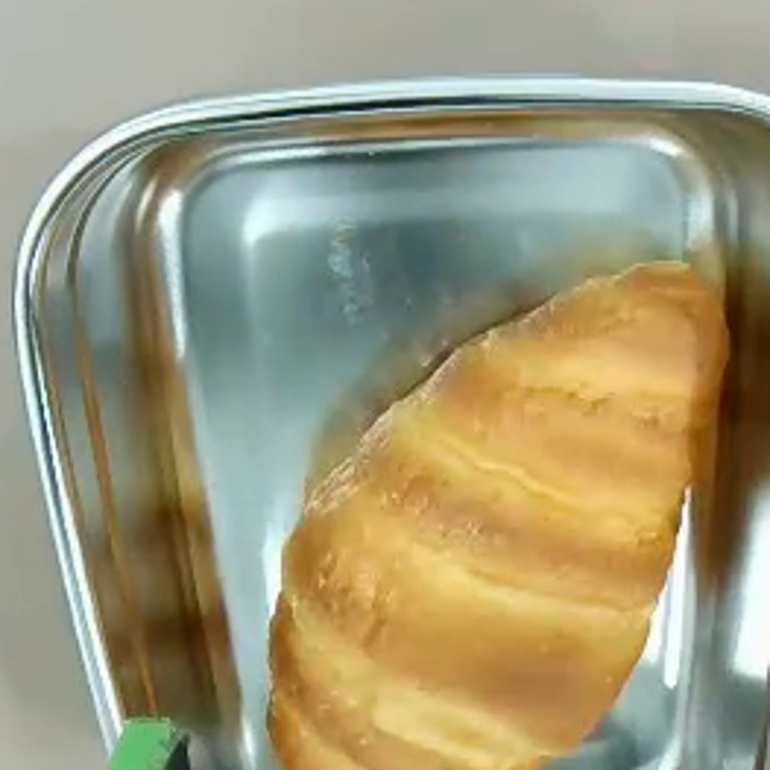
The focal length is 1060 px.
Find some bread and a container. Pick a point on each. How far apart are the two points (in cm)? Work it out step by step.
Bread: at (475, 566), depth: about 17.9 cm
Container: at (247, 267), depth: about 19.5 cm
Offset in the image plane: about 6.9 cm
Depth offset = 19.5 - 17.9 = 1.6 cm
Distance = sqrt(offset in the image plane^2 + depth offset^2) = sqrt(6.9^2 + 1.6^2) = 7.1 cm
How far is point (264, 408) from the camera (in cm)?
20.6
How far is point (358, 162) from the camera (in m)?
0.189
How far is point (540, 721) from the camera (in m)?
0.187
